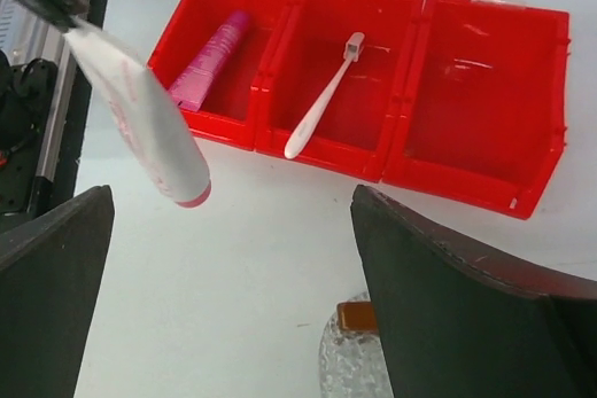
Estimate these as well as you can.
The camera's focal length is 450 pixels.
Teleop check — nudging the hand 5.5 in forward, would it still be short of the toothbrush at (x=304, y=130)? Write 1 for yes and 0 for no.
1
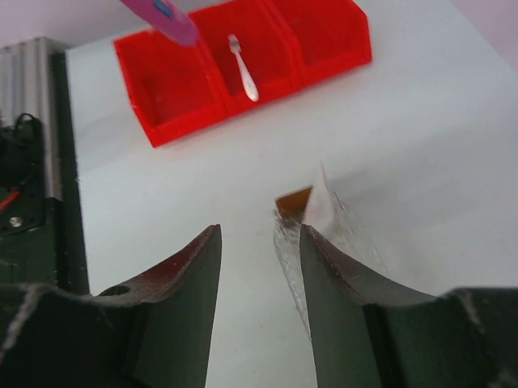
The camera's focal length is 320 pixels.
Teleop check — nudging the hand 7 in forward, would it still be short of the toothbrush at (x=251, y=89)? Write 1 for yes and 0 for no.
1
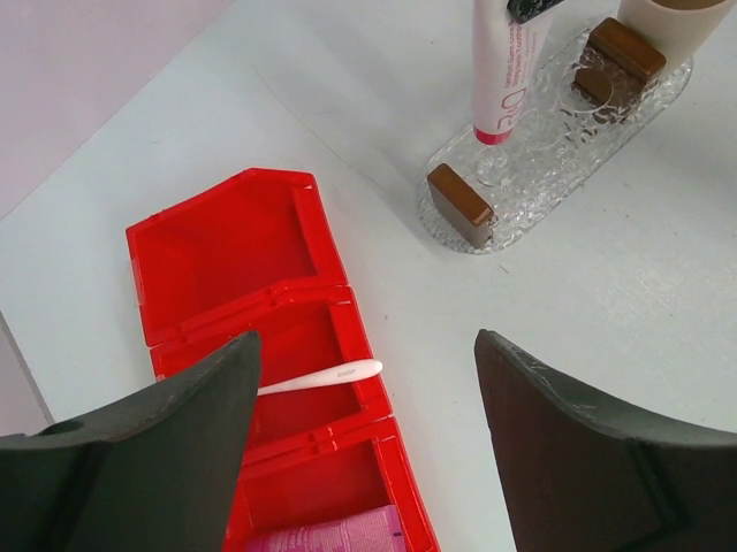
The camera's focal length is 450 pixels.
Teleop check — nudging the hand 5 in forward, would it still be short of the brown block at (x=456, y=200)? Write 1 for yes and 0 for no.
1
